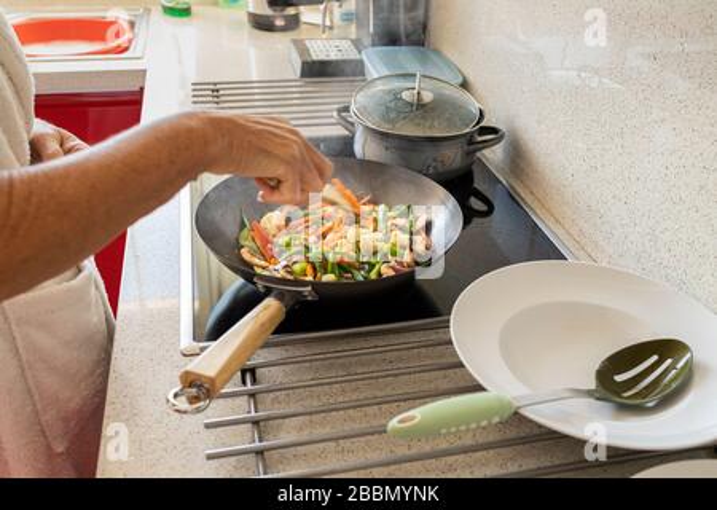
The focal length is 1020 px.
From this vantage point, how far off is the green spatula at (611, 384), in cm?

109.1 cm.

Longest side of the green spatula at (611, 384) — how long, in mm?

329 mm.

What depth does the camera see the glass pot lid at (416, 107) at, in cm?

149.7 cm.

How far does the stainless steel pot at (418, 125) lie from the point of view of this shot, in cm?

147.6 cm.

